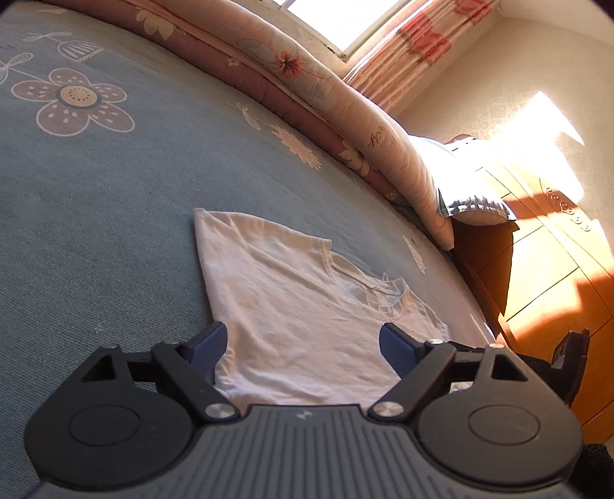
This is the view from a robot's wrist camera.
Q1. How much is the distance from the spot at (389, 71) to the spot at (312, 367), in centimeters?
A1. 239.7 centimeters

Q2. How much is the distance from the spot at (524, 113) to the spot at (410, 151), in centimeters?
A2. 121.8 centimeters

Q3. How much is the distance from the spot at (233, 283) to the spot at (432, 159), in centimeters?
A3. 119.2 centimeters

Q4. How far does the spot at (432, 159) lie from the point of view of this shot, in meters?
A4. 1.118 meters

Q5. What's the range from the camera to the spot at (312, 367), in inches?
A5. 8.5 inches

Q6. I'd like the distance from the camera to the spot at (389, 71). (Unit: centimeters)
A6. 186.9 centimeters

